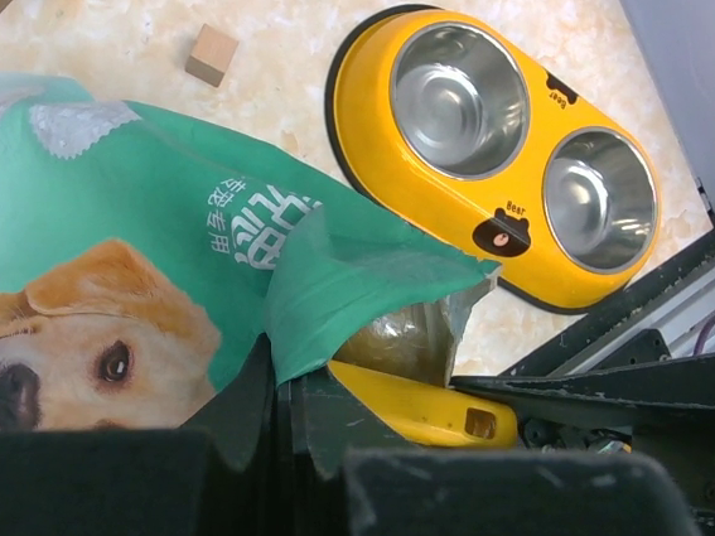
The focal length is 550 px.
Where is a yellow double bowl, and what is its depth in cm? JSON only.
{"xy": [473, 145], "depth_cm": 50.9}
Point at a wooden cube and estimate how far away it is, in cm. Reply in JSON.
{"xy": [209, 58], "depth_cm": 42.0}
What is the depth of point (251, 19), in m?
0.46
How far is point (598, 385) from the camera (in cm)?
18.6
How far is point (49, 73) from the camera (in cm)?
41.2
